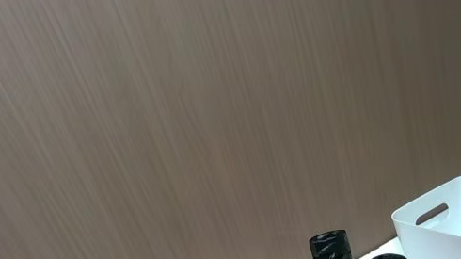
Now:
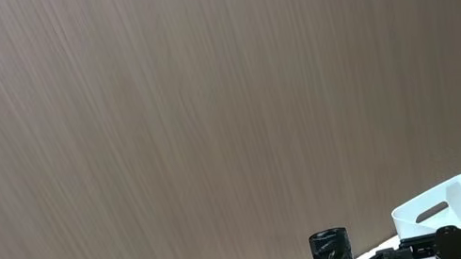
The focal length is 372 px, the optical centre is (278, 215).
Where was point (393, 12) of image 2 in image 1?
[393, 15]
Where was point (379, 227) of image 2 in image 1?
[379, 229]
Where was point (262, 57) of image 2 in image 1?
[263, 60]
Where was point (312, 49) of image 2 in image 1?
[312, 52]
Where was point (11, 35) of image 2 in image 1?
[13, 38]
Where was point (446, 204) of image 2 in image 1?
[446, 206]
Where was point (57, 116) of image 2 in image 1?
[59, 119]
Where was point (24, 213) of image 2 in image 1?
[26, 215]
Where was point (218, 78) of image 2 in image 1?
[219, 81]
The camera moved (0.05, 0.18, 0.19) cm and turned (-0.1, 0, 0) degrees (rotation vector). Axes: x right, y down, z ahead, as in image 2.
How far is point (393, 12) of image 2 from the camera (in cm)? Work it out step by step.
Same point in image 1: (393, 15)
Lens distortion: small
Without the rotation = (393, 15) rotated by (0.1, 0, 0) degrees = (393, 14)
Shift in y = 14 - 12 = 2 px, too small to triangulate
Depth ≈ 63.9 cm
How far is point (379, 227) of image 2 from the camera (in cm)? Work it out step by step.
Same point in image 1: (379, 229)
Lens distortion: small
Without the rotation = (379, 229) rotated by (0.1, 0, 0) degrees = (379, 228)
Shift in y = 228 - 227 = 1 px, too small to triangulate
Depth ≈ 71.9 cm
